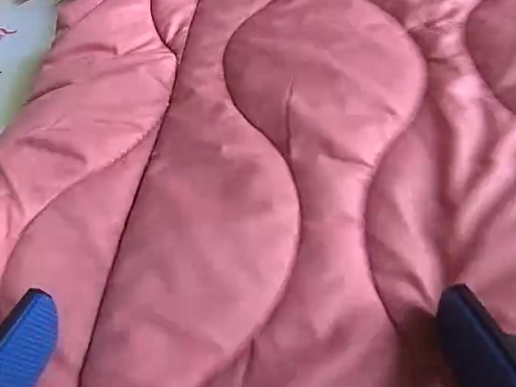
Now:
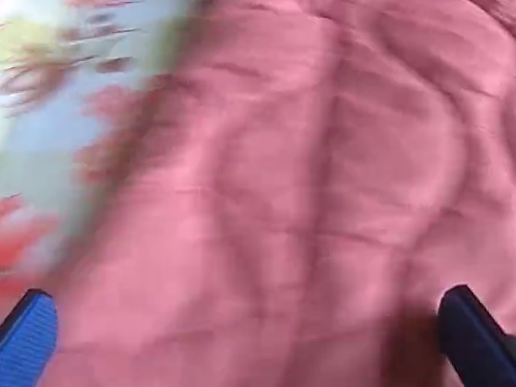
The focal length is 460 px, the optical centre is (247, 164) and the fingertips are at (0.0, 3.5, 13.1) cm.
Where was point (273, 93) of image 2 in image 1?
[84, 172]
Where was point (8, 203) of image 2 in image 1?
out of view
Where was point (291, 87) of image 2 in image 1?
[105, 162]
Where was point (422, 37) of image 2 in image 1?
[282, 73]
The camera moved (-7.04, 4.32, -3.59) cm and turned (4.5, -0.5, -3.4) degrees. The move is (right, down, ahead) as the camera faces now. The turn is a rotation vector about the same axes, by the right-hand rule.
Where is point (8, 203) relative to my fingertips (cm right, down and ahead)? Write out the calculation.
Same point in image 1: out of view, so can't triangulate
Depth by eye: about 19.3 cm
Right of the camera: about -11.1 cm
Down from the camera: about 1.9 cm
Offset = (right, down, depth) - fingertips = (-11.1, 1.9, 19.3) - (0.0, 3.5, 13.1) = (-11.1, -1.6, 6.2) cm
Between the fingers? no
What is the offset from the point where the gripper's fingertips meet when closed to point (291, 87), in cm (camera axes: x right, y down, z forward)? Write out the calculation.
Same point in image 1: (105, 162)
Lens distortion: small
Corrected for the turn = (105, 162) rotated by (-4.5, 0.5, 3.4) degrees = (108, 190)
Parallax in x = 108 - 291 = -183 px
Pixels from centre = 108 - 247 = -139 px
Depth = (focal length * move right - pixels from centre * move ahead) / parallax = (460 * (-7.04) - (-139) * (-3.59)) / (-183) = (-3238.4 - 499.01) / (-183) = -3737.41 / (-183) = 20.4 cm
Right of the camera = (x - centre x) * depth / focal length = (291 - 247) * 20.4 / 460 = 2.0 cm
Down from the camera = (y - centre y) * depth / focal length = (87 - 164) * 20.4 / 460 = -3.4 cm
Offset = (right, down, depth) - fingertips = (2.0, -3.4, 20.4) - (0.0, 3.5, 13.1) = (2.0, -6.9, 7.3) cm
Between the fingers? no
